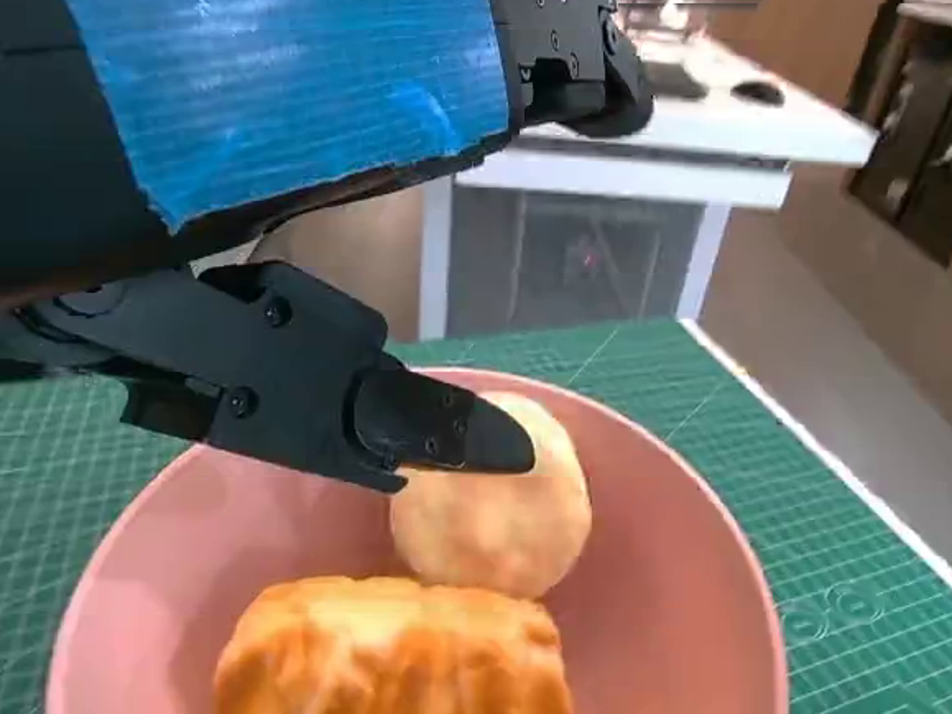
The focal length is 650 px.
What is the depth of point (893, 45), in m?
2.75
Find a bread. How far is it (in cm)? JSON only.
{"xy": [323, 644], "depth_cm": 17.3}
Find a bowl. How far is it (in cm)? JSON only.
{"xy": [663, 611], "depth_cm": 22.3}
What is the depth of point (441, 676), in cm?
17.4
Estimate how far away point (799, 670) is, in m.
0.28
